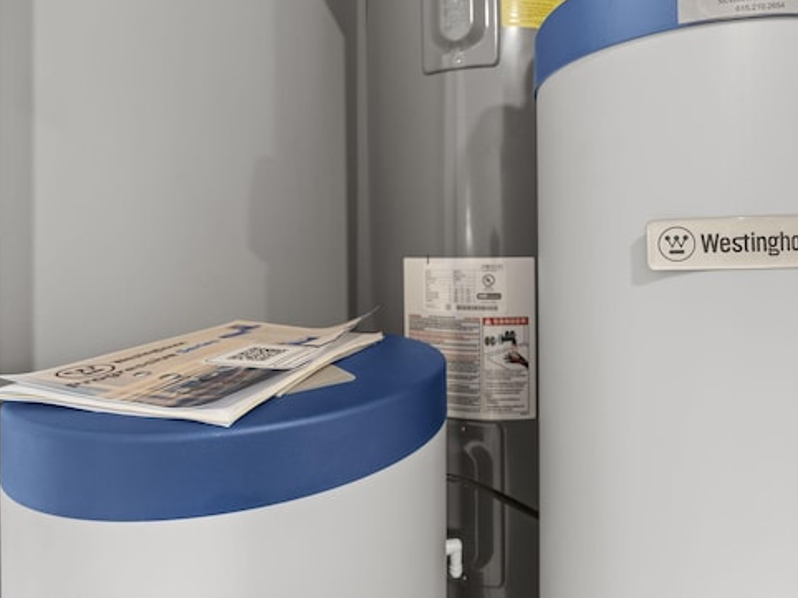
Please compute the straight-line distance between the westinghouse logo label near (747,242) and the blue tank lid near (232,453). 44.9cm
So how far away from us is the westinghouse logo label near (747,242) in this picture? 58.5cm
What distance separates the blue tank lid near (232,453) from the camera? 54.6cm
